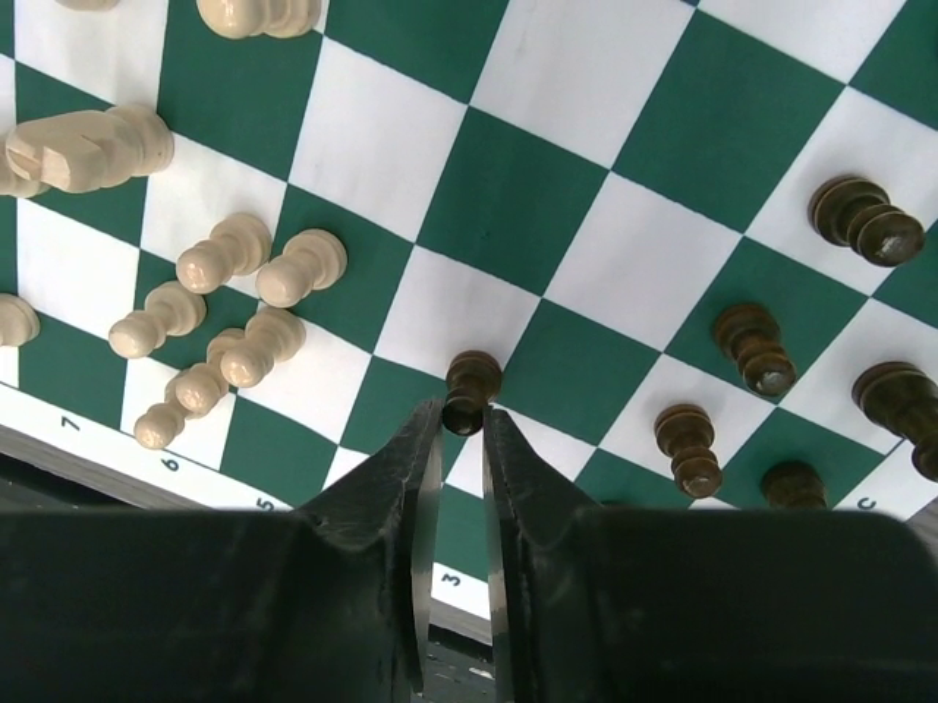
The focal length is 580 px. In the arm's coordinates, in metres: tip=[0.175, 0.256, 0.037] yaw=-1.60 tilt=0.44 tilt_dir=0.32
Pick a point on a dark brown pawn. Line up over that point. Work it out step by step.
Dark brown pawn: at (748, 333)
Where the gripper would land: (460, 419)
Offset right in the image ≈ 0.069 m
Offset up in the image ≈ 0.024 m
Image right, in the arm's axes = (cos(yaw), sin(yaw)) = (cos(-1.60), sin(-1.60)) = (-0.029, -1.000)
Image up, in the arm's axes = (-sin(yaw), cos(yaw)) = (1.000, -0.029)
Move = offset right * image right + offset up * image up = 0.069 * (-0.029, -1.000) + 0.024 * (1.000, -0.029) = (0.022, -0.070) m
New position = tip + move = (0.175, 0.256) + (0.022, -0.070) = (0.197, 0.186) m
Distance to move = sqrt(0.022^2 + (-0.070)^2) = 0.073 m
Lined up to begin with (within 0.02 m)? 0.073 >= 0.02, so no
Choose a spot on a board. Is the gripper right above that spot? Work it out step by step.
Board: at (551, 182)
Where the gripper would land: (460, 419)
Offset right in the image ≈ 0.019 m
Offset up in the image ≈ 0.058 m
Image right, in the arm's axes = (cos(yaw), sin(yaw)) = (cos(-1.60), sin(-1.60)) = (-0.029, -1.000)
Image up, in the arm's axes = (-sin(yaw), cos(yaw)) = (1.000, -0.029)
Move = offset right * image right + offset up * image up = 0.019 * (-0.029, -1.000) + 0.058 * (1.000, -0.029) = (0.057, -0.021) m
New position = tip + move = (0.175, 0.256) + (0.057, -0.021) = (0.232, 0.235) m
Distance to move = sqrt(0.057^2 + (-0.021)^2) = 0.061 m
Lined up (within 0.02 m)? 0.061 >= 0.02, so no
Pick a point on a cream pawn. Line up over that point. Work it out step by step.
Cream pawn: at (311, 264)
Where the gripper would land: (460, 419)
Offset right in the image ≈ -0.039 m
Offset up in the image ≈ 0.038 m
Image right, in the arm's axes = (cos(yaw), sin(yaw)) = (cos(-1.60), sin(-1.60)) = (-0.029, -1.000)
Image up, in the arm's axes = (-sin(yaw), cos(yaw)) = (1.000, -0.029)
Move = offset right * image right + offset up * image up = -0.039 * (-0.029, -1.000) + 0.038 * (1.000, -0.029) = (0.039, 0.038) m
New position = tip + move = (0.175, 0.256) + (0.039, 0.038) = (0.214, 0.294) m
Distance to move = sqrt(0.039^2 + 0.038^2) = 0.054 m
Lined up to begin with (within 0.02 m)? 0.054 >= 0.02, so no
